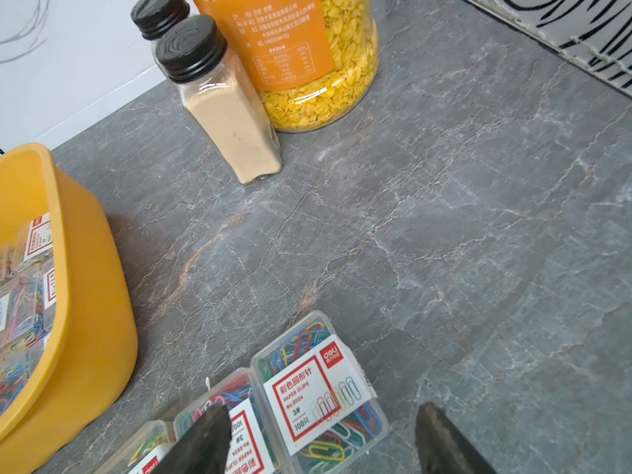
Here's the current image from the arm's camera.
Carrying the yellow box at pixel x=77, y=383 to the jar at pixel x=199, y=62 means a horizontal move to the right in the frame.
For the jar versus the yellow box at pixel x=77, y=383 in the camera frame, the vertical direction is up.
